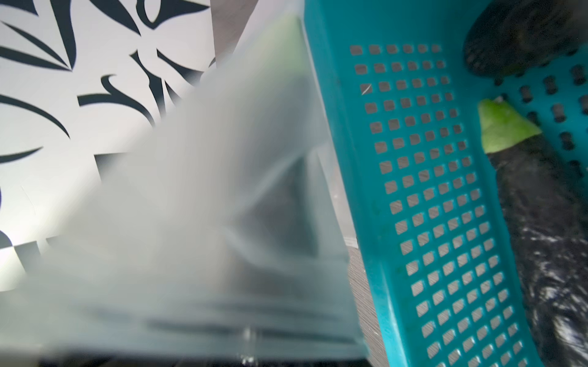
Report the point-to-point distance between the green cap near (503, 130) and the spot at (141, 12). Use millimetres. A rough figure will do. 645 mm
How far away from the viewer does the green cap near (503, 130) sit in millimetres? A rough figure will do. 117 mm
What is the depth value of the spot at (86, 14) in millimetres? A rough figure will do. 412 mm
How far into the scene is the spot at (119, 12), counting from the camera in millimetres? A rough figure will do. 437 mm
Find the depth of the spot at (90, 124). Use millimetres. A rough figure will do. 458 mm
